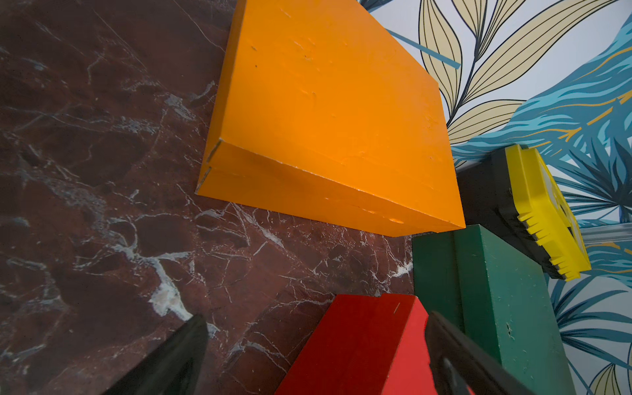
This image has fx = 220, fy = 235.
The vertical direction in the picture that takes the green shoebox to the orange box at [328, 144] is up.
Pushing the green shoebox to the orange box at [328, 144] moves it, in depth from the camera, closer
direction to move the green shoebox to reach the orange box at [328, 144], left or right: left
